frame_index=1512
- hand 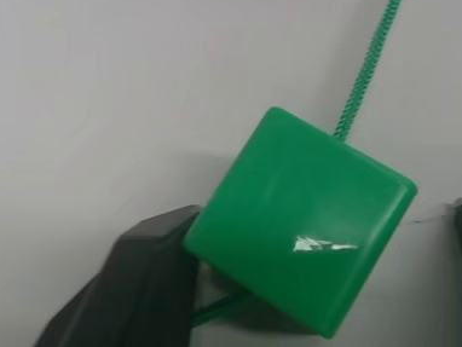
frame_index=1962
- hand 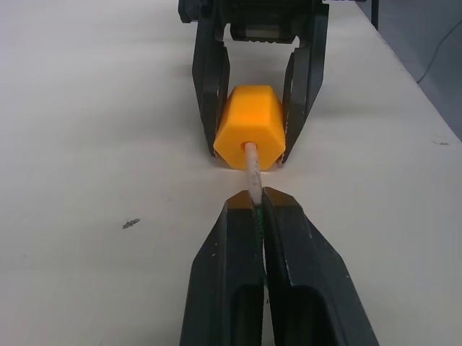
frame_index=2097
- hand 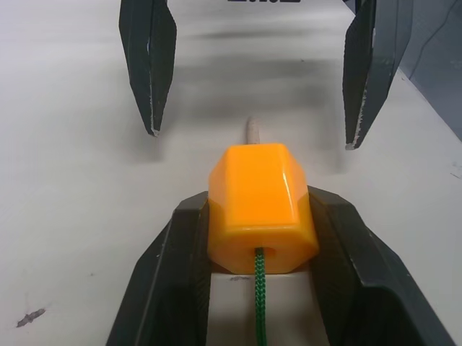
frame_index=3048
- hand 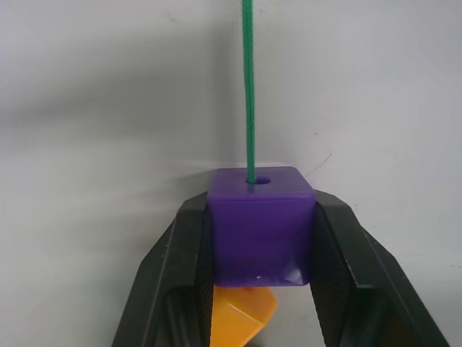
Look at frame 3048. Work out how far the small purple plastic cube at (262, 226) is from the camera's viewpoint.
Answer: ~7.6 cm
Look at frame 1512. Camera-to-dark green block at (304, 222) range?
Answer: ~7.7 cm
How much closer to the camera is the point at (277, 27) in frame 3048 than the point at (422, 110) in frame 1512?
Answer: 2.2 cm
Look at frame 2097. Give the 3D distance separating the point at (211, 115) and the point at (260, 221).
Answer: ~7.4 cm
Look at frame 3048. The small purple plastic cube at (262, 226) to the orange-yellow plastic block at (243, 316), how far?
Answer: ~3.9 cm
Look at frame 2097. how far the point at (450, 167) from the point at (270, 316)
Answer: ~9.1 cm
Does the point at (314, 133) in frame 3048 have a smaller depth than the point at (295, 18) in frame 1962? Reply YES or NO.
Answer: YES
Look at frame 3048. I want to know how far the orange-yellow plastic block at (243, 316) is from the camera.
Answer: ~9.5 cm
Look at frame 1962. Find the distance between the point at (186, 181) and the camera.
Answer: ~12.8 cm
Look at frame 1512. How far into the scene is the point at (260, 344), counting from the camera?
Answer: ~9.3 cm
